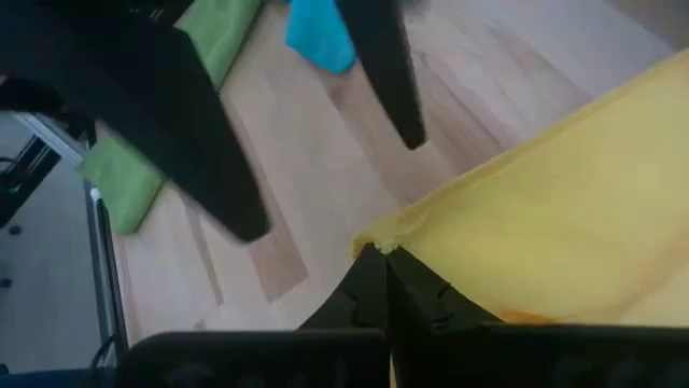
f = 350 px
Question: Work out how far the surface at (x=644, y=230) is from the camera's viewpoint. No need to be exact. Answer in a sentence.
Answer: By my estimate, the surface at (x=644, y=230) is 17 centimetres from the camera.

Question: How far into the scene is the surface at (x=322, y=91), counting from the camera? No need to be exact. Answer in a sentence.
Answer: The range from the camera to the surface at (x=322, y=91) is 31 centimetres.

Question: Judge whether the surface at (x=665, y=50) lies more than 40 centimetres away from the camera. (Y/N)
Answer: N

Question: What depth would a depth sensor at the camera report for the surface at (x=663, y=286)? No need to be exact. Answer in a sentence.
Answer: The distance from the camera to the surface at (x=663, y=286) is 17 centimetres.

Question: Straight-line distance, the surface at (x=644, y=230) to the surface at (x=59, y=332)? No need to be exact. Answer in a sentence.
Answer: As the crow flies, the surface at (x=644, y=230) to the surface at (x=59, y=332) is 260 centimetres.

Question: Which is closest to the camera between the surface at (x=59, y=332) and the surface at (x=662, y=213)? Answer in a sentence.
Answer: When the surface at (x=59, y=332) and the surface at (x=662, y=213) are compared by distance to the camera, the closer is the surface at (x=662, y=213).

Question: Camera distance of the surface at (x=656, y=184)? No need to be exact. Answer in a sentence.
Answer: From where the picture was taken, the surface at (x=656, y=184) is about 18 centimetres away.

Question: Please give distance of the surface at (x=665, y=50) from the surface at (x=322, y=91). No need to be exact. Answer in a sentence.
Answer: The segment joining the surface at (x=665, y=50) and the surface at (x=322, y=91) has a length of 23 centimetres.

